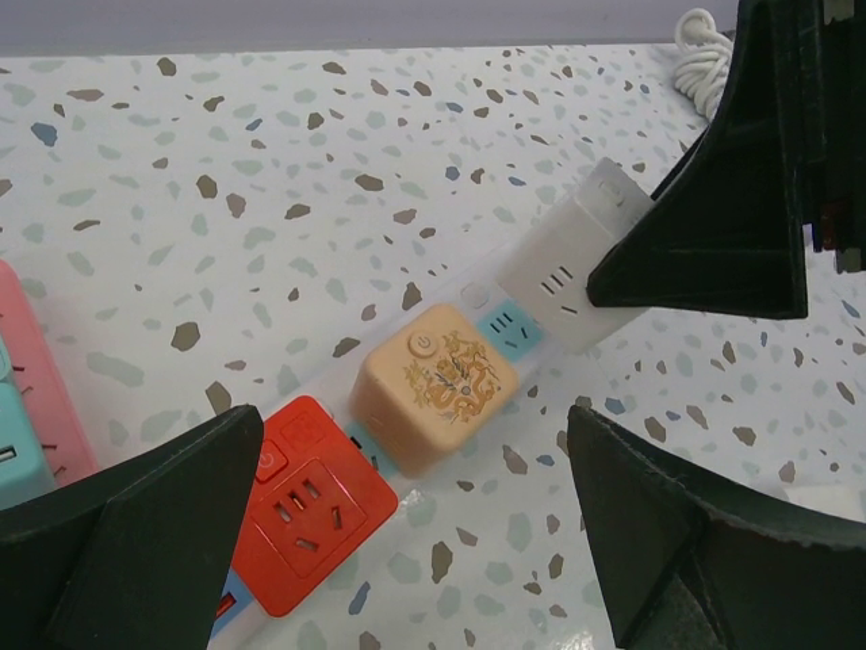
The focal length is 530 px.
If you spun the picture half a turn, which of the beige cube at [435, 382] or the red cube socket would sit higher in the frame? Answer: the red cube socket
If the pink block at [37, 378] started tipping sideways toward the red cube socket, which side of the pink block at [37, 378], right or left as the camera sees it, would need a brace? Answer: right
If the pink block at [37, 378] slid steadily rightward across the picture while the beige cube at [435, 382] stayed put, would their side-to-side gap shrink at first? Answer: yes
